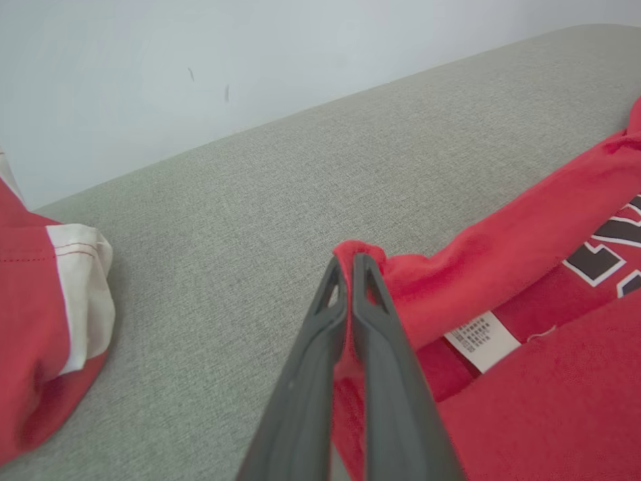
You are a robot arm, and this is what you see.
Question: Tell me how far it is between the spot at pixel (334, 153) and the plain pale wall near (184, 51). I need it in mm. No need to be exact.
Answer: Roughly 272 millimeters.

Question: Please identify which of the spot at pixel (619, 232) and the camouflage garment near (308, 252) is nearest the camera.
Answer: Not in view.

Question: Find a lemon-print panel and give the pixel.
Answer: Not in the image.

